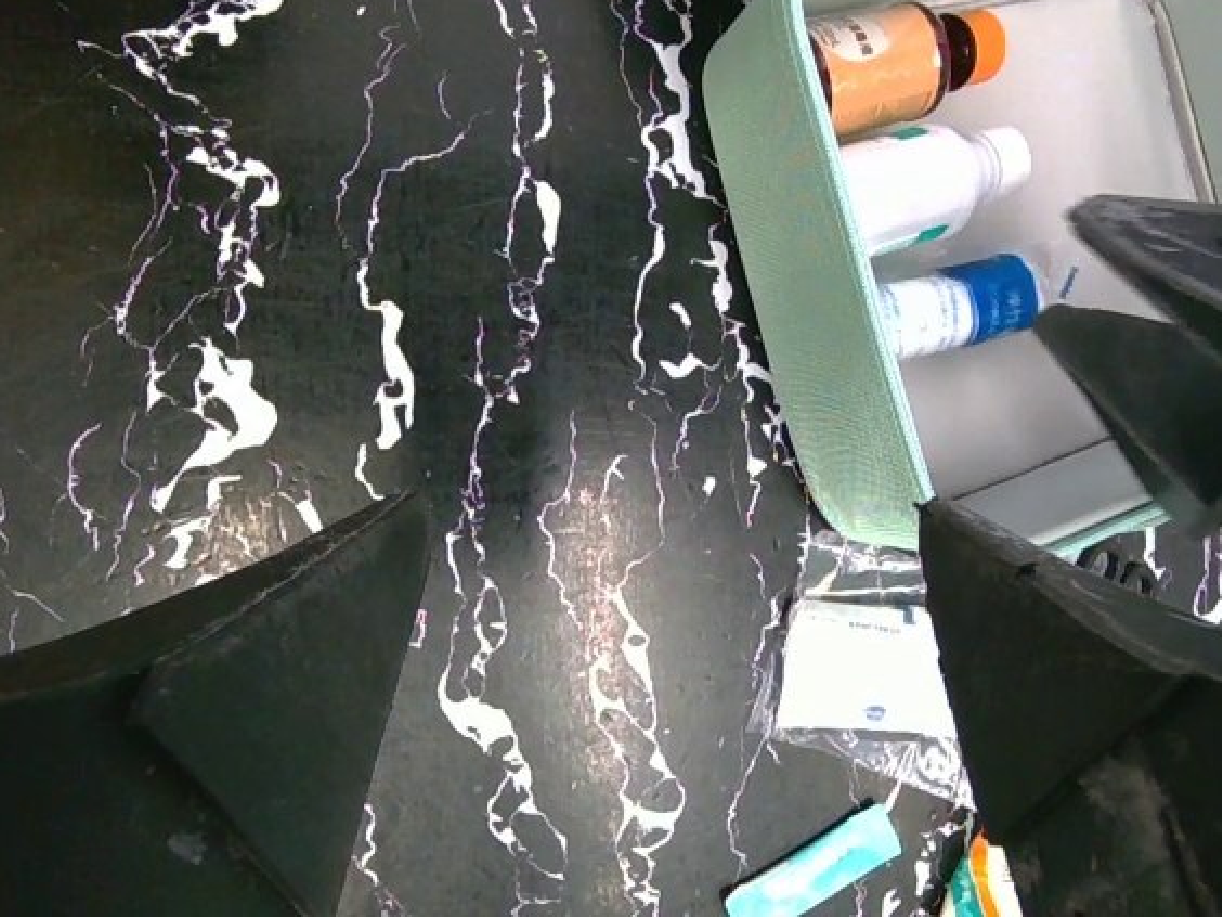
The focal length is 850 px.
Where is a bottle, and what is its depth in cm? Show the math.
Location: (889, 61)
Edges: (898, 4), (927, 113)
Span in pixels = sqrt((927 - 898)^2 + (113 - 4)^2) = 113 px
Actual span: about 4.1 cm
Depth = focal length * actual span / span in pixels = 850 * 4.1 / 113 = 30.8 cm
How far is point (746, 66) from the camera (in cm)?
29.5
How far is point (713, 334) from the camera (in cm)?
33.8
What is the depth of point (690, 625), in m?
0.330
